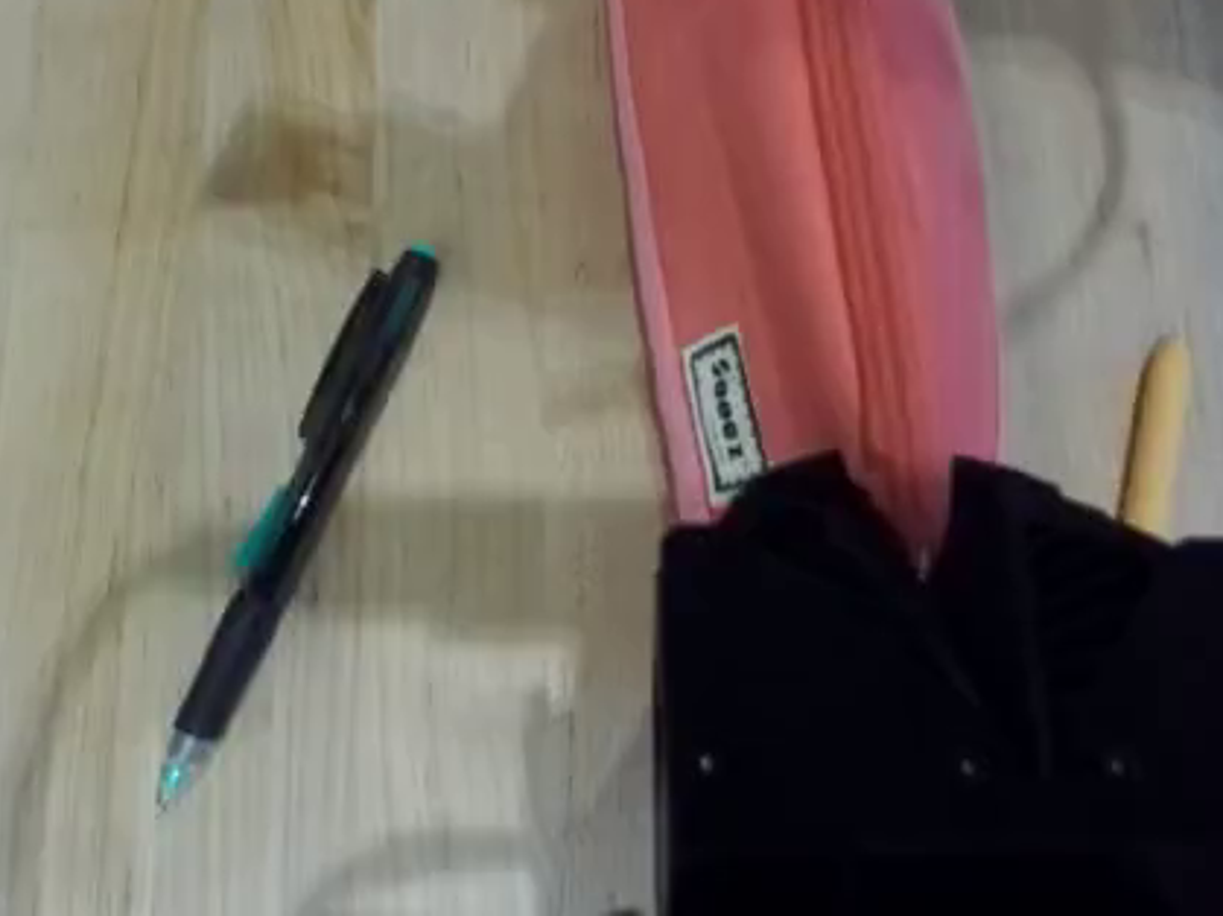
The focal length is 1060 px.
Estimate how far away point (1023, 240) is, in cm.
29.2
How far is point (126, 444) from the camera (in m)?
0.266
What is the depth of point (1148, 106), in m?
0.303
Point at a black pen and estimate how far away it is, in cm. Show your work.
Location: (296, 514)
Endpoints: (157, 802), (420, 245)
Size in pixels = sqrt((420 - 157)^2 + (802 - 245)^2) = 616 px
Physical size: about 14.7 cm
Distance = focal length * physical size / size in pixels = 1060 * 14.7 / 616 = 25.3 cm
